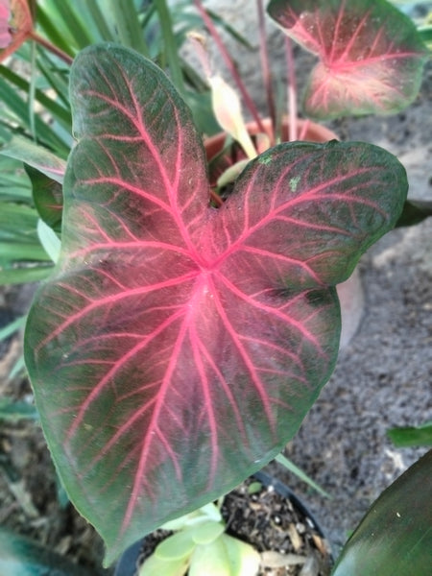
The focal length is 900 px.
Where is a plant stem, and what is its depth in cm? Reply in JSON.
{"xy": [291, 90], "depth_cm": 69.7}
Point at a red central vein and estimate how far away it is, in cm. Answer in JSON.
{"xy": [243, 355], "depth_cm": 46.1}
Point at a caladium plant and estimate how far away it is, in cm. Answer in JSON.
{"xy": [186, 298], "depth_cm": 47.1}
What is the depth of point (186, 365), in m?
0.46
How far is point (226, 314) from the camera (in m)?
0.47
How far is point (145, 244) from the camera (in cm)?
46.4
